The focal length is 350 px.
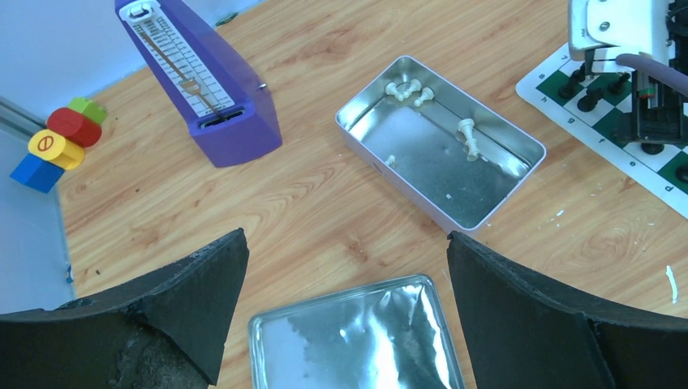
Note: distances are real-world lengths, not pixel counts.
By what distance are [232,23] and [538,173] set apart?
483mm

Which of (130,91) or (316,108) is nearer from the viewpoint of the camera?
(316,108)

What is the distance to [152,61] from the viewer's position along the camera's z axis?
319mm

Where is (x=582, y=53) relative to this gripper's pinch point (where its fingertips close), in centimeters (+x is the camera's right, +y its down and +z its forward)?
(16.5, -12.0, 9.6)

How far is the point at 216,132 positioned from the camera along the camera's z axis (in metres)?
0.39

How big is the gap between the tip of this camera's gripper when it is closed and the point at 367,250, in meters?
0.23

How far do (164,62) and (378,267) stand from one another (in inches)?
11.19

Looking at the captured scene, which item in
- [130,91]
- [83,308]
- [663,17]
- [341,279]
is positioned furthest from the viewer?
[130,91]

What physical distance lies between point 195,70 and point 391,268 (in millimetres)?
276

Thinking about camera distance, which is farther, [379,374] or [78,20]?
[78,20]

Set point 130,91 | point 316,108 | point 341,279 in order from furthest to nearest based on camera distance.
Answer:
point 130,91 > point 316,108 > point 341,279

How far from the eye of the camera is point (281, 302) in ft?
1.21

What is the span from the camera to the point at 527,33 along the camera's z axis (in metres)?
0.43

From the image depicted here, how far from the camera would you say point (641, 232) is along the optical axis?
0.33 m

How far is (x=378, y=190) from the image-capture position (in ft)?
1.30

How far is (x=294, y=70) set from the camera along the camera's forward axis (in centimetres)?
48.2

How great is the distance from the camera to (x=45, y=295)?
0.42 m

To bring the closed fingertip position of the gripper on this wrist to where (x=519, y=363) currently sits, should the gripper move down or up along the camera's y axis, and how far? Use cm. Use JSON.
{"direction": "down", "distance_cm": 2.5}

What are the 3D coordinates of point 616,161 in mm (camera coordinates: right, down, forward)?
(274, -37, 357)

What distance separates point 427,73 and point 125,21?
29.0cm

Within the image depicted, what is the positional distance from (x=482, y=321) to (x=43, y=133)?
0.60 metres

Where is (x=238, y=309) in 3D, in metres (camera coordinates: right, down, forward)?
(-0.121, 0.121, 0.376)

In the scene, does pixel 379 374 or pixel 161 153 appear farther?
pixel 161 153

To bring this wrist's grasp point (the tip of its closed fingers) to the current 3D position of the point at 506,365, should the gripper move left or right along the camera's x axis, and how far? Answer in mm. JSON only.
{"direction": "right", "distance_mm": 44}

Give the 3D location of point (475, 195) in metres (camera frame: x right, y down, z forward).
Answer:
(0.133, -0.002, 0.372)

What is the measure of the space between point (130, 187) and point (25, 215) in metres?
0.14

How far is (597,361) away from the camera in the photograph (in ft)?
0.20
